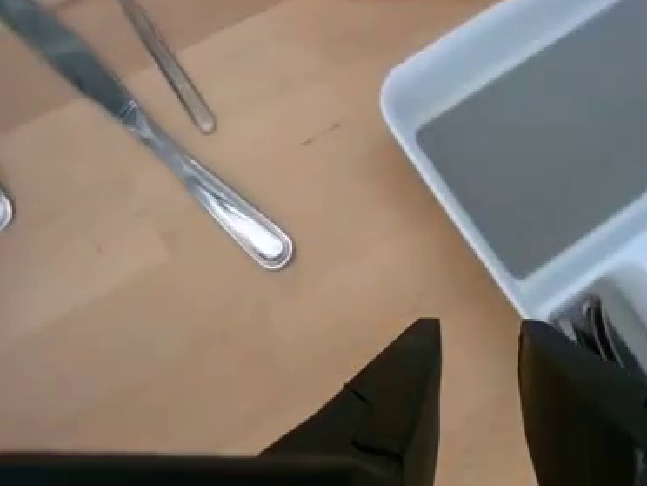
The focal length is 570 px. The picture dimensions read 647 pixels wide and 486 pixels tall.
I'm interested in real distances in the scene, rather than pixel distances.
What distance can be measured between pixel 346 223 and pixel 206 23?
0.130 m

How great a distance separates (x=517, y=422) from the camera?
0.268 m

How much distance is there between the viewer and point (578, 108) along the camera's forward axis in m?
0.284

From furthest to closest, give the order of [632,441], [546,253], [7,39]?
[7,39] → [546,253] → [632,441]

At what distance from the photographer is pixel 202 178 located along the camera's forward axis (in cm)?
29.7

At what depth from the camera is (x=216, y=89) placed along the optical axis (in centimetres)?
30.3

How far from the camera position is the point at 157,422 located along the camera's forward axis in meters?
0.283

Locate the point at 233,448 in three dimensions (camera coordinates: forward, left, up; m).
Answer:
(0.278, 0.042, -0.099)

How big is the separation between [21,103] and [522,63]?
10.19 inches

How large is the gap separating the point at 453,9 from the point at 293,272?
16.6cm

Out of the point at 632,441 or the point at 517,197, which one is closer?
the point at 632,441

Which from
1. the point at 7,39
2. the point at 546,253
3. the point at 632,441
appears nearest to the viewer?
the point at 632,441

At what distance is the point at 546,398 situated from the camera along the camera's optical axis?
7.9cm

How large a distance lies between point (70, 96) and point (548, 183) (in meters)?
0.249

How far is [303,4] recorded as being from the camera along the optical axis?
30.6 cm

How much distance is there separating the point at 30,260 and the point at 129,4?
14.0cm

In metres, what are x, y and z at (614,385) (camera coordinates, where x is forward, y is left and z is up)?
(0.069, -0.038, -0.019)

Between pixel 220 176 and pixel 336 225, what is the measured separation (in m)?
0.064

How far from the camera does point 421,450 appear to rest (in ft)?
0.233

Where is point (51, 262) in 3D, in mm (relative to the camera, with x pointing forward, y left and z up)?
(297, 131, -9)

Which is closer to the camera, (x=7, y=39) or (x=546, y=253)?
(x=546, y=253)

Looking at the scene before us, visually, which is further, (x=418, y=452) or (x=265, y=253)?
(x=265, y=253)

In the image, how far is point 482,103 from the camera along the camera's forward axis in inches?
11.35
